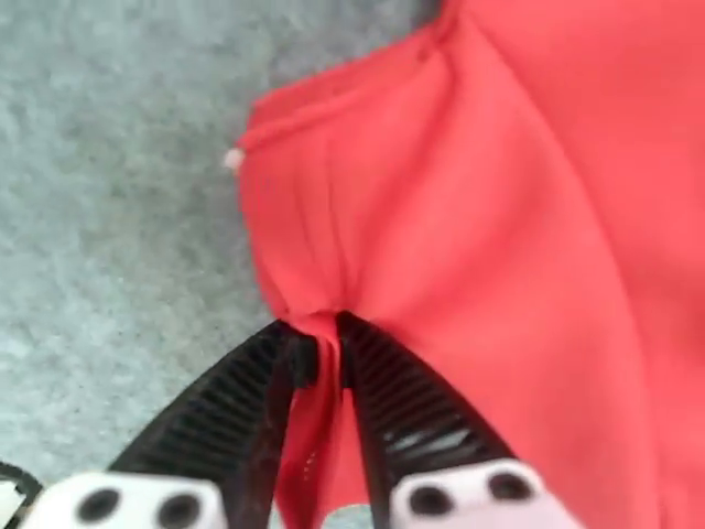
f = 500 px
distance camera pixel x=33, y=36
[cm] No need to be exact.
I'd say 9 centimetres.
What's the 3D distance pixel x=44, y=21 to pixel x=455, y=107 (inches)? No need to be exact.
I get 3 inches.
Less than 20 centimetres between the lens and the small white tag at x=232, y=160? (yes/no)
Yes
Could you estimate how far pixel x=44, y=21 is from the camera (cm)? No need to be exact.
Its depth is about 9 centimetres.
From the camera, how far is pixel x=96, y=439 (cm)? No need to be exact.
16 centimetres or so.
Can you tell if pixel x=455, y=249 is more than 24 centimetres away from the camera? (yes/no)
No
